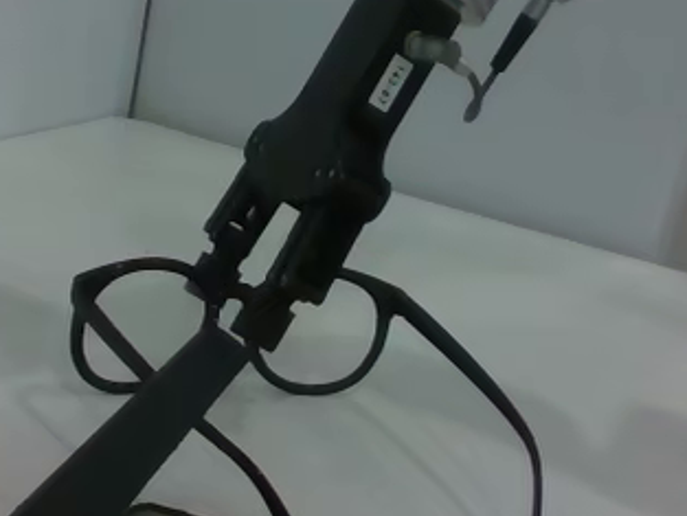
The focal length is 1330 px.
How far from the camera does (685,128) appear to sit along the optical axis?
35.35 inches

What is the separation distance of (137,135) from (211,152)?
5.7 cm

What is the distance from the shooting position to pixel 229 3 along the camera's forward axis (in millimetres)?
965

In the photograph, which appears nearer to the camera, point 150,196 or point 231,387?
point 231,387

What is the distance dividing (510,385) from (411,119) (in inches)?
14.03

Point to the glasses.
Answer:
[341,354]

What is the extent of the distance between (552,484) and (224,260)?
0.153 metres

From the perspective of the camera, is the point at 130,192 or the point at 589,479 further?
the point at 130,192

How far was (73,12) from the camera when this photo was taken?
0.886 meters

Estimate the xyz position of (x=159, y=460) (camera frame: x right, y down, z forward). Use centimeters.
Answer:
(-4.3, 4.8, 31.2)

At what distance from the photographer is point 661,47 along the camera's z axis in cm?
88.7

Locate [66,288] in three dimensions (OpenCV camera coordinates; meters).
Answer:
(-0.130, 0.015, 0.621)

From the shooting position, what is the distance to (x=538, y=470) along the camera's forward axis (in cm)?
48.9

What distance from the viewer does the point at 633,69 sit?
2.936ft

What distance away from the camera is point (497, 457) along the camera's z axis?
54.2cm

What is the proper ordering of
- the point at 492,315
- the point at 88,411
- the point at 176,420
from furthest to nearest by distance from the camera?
the point at 492,315
the point at 88,411
the point at 176,420

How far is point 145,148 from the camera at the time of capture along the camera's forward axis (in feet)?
3.011

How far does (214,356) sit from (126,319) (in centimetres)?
24.2
